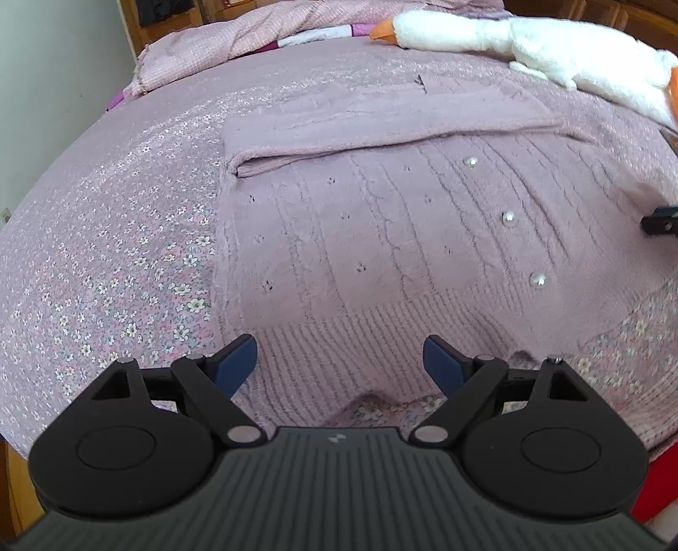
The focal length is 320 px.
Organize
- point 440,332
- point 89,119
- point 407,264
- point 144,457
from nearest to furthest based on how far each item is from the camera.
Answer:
1. point 144,457
2. point 440,332
3. point 407,264
4. point 89,119

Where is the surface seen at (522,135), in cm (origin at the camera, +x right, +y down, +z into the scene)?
(21.5, -15.4, 30.7)

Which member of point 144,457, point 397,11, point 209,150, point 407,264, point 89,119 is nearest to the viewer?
point 144,457

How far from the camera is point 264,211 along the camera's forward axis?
9.90 inches

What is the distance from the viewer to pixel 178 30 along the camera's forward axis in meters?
2.208

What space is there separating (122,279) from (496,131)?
41.2cm

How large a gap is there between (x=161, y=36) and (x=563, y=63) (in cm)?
353.5

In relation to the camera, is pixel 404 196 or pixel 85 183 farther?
pixel 85 183

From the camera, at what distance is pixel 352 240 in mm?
223

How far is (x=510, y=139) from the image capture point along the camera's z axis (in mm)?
301

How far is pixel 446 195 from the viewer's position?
246 millimetres

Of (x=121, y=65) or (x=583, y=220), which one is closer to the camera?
(x=583, y=220)

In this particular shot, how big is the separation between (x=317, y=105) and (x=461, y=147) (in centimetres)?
21.7

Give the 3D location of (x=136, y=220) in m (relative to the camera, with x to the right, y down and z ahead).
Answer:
(-0.212, -0.048, 0.277)

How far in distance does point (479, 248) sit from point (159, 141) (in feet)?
1.559

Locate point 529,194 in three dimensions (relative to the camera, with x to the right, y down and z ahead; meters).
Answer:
(0.166, -0.063, 0.239)

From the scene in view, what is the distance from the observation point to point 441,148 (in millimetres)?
290

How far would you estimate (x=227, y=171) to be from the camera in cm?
29.2

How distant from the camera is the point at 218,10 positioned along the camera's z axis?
2110 millimetres

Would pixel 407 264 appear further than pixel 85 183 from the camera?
No

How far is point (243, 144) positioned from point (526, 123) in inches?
13.36

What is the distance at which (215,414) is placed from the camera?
0.064 metres

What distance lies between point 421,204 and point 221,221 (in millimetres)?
163
